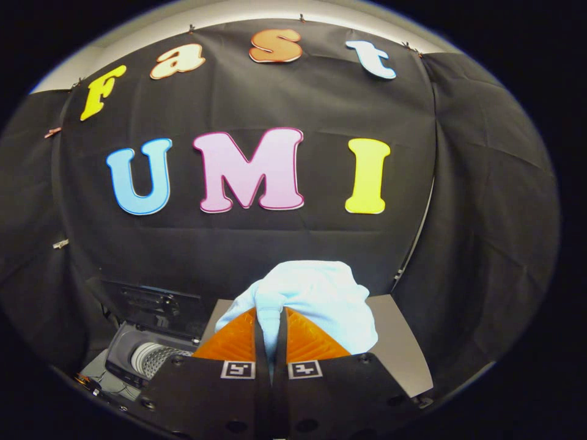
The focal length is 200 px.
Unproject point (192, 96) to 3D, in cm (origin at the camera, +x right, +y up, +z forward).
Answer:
(-33.2, 50.5, 50.5)

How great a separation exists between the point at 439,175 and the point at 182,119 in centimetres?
101.1

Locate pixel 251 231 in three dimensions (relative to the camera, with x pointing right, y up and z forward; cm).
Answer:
(-14.6, -4.5, 68.7)

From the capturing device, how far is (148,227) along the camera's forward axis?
64.0 cm

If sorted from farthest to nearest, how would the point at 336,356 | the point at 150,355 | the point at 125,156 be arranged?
the point at 125,156 > the point at 150,355 > the point at 336,356

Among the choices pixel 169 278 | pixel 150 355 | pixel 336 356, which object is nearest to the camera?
pixel 336 356

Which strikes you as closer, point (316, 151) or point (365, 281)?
point (316, 151)

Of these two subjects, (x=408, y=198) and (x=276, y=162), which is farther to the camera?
(x=408, y=198)

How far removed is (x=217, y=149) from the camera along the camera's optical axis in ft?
1.922

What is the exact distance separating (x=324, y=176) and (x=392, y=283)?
0.662 meters

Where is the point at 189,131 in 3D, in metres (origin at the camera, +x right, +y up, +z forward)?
(-0.340, 0.354, 0.551)

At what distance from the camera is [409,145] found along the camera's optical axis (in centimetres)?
63.2

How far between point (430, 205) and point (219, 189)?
0.847 m

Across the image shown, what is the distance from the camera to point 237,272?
73.1cm

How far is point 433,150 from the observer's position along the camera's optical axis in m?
0.642

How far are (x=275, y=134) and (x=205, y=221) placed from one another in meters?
0.418

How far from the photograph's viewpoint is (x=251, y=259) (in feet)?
2.363

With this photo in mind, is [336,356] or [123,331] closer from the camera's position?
[336,356]

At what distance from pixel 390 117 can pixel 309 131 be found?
33.2cm

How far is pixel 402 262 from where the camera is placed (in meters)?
0.802

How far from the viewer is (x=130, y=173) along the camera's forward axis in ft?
1.847

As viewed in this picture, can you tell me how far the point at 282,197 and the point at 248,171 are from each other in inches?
5.92

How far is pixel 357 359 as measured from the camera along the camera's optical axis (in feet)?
0.201
